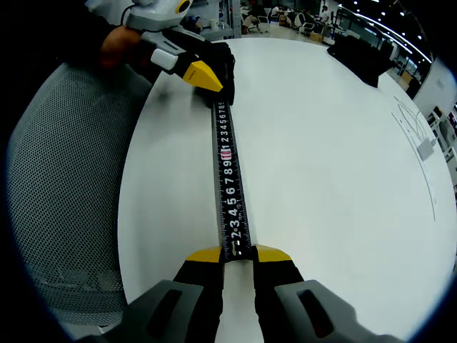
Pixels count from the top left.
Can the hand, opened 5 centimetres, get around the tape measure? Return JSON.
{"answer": true}
